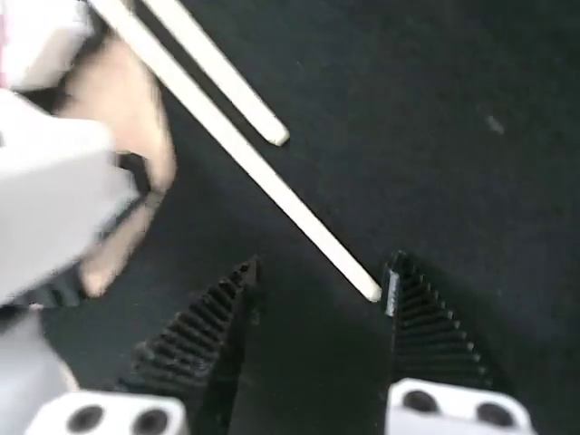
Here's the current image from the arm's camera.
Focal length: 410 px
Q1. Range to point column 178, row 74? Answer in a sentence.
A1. The camera is separated from point column 178, row 74 by 13.1 cm.

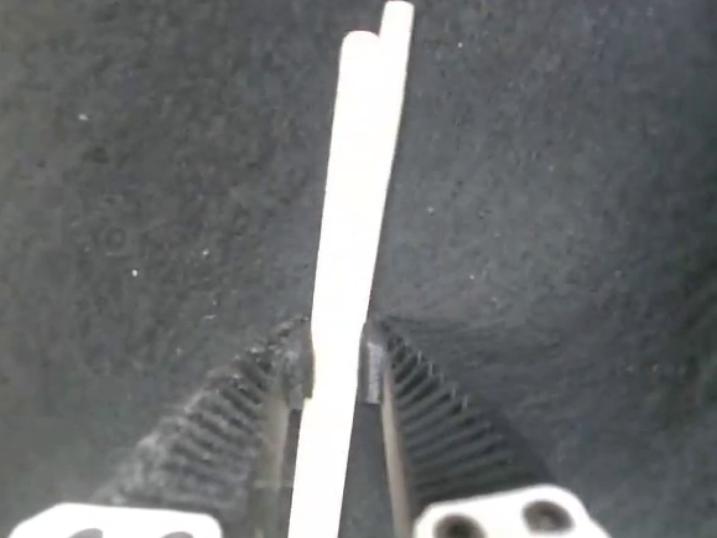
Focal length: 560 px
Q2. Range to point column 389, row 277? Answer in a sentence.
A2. The camera is separated from point column 389, row 277 by 11.7 cm.

